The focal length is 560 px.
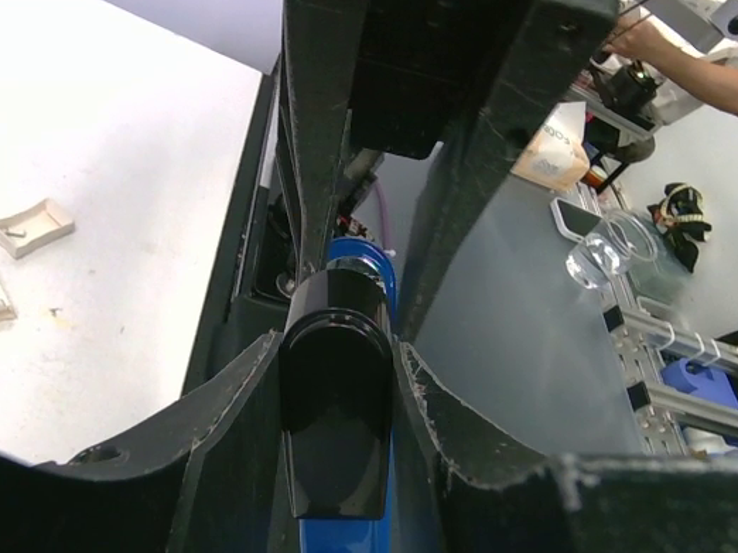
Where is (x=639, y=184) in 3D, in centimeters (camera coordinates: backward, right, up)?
(-278.1, 134.1, 45.5)

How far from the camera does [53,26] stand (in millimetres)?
582

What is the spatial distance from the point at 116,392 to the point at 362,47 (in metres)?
0.33

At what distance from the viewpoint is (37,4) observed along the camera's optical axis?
590mm

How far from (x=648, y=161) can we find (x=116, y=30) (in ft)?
8.95

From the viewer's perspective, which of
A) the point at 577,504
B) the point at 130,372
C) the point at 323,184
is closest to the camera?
the point at 577,504

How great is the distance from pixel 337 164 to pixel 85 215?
38.7 centimetres

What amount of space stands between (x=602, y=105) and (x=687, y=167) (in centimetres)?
154.4

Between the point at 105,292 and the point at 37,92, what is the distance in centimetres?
23.0

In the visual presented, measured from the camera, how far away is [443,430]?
0.288 ft

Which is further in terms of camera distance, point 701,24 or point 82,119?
point 701,24

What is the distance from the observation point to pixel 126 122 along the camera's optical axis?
556 millimetres

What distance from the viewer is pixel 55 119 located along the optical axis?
1.688 ft

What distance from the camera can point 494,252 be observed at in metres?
0.74

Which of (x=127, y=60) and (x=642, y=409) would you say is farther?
(x=642, y=409)

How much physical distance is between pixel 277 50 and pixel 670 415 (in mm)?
698

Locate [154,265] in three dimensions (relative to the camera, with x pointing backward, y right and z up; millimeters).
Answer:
(-477, -186, 10)

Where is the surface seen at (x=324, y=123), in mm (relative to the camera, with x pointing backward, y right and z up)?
(-159, -13, 43)

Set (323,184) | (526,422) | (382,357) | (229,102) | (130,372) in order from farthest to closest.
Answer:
(229,102)
(526,422)
(130,372)
(323,184)
(382,357)

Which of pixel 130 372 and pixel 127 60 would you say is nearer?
pixel 130 372

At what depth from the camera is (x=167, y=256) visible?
0.49 meters

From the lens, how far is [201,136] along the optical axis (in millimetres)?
596

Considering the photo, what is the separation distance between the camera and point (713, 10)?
2.326 ft
